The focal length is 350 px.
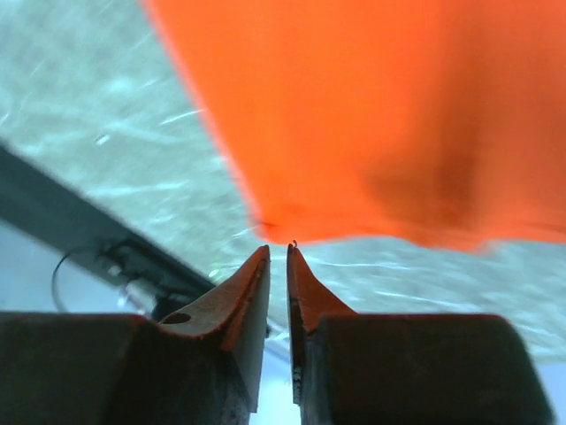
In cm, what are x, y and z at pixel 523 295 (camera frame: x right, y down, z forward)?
(17.9, 6.5, 26.4)

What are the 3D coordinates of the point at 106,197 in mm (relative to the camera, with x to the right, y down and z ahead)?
(-142, -11, 267)

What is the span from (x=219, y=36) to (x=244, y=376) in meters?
0.138

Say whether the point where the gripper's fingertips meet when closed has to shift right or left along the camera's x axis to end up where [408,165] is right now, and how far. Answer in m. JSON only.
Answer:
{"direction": "right", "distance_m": 0.070}

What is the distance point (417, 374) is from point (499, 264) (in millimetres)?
251

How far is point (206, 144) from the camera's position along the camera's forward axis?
0.678 feet

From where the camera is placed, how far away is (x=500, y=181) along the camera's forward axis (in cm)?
18.7

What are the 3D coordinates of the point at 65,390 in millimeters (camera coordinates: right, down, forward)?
(-20, 16, 30)

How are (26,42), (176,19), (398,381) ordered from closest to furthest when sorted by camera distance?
1. (398,381)
2. (176,19)
3. (26,42)

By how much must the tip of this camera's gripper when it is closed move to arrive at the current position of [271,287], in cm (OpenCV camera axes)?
(-1.2, 5.3, 17.8)

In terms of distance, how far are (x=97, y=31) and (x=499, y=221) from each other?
24.1 cm

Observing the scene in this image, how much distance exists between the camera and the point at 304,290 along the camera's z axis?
95mm

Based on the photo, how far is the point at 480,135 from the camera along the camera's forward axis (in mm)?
168

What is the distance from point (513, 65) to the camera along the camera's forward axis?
141mm

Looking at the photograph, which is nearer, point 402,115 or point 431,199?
point 402,115

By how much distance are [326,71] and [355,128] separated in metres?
0.034

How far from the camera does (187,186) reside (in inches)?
9.42

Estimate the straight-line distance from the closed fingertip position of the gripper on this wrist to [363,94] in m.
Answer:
0.084

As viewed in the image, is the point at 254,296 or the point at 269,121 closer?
the point at 254,296

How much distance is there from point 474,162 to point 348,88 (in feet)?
0.256

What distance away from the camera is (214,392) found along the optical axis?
6.7 centimetres

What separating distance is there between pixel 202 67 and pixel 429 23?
0.336 ft

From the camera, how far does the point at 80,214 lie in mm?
293

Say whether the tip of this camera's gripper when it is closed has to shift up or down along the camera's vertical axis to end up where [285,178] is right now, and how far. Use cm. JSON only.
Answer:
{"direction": "up", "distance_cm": 3.8}

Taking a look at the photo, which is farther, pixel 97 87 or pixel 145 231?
pixel 145 231

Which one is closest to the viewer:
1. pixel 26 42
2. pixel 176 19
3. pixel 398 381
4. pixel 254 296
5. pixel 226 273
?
pixel 398 381

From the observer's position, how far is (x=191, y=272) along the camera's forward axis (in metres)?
0.338
